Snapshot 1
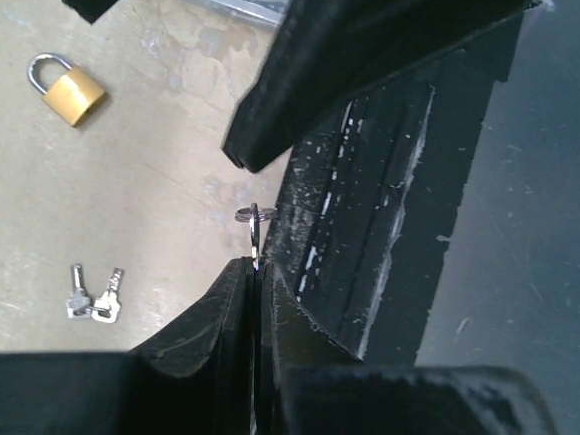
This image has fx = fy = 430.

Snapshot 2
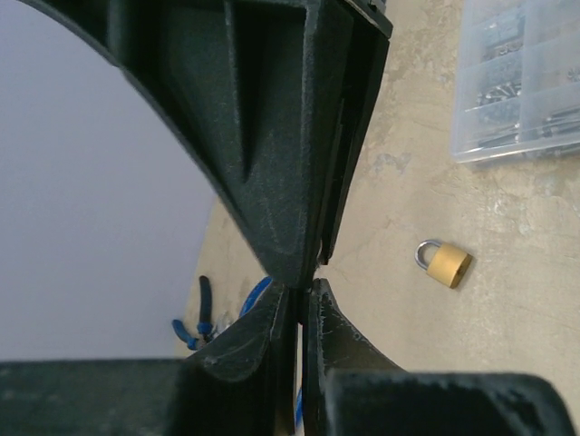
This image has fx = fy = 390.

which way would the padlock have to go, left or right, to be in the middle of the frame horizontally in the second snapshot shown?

Left.

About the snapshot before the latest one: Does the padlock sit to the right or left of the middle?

Left.

